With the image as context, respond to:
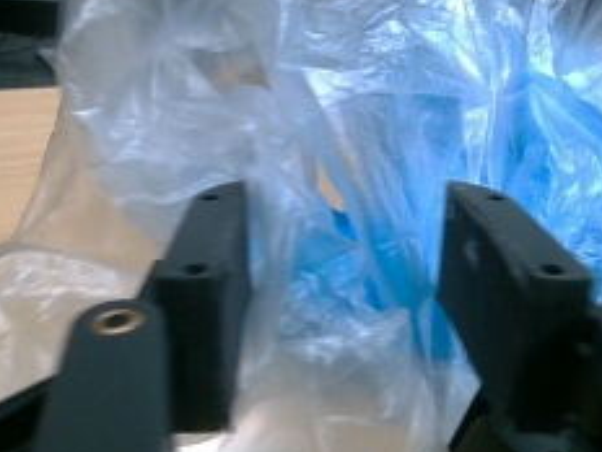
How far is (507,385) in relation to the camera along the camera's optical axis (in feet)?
0.249

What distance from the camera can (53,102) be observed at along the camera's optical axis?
459 mm

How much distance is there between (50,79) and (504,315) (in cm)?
193.1

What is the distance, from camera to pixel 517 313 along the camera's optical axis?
7.4 centimetres

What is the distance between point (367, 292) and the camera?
13.0cm

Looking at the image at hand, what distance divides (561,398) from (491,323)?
1.3 cm

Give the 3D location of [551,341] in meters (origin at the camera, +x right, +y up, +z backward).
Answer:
(0.032, -0.015, -0.073)

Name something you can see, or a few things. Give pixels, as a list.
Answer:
- bag [416, 81]

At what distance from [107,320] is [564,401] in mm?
59

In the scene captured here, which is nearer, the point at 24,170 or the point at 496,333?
the point at 496,333

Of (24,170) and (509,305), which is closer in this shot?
(509,305)

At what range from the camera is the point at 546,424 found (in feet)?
0.245

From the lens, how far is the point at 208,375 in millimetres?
79

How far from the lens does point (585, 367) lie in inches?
2.80

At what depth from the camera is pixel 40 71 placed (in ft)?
5.827

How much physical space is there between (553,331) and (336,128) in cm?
7.1

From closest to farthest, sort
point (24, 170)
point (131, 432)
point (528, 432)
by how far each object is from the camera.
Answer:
point (131, 432) < point (528, 432) < point (24, 170)

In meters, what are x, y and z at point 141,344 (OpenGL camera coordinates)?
(-0.018, -0.013, -0.064)
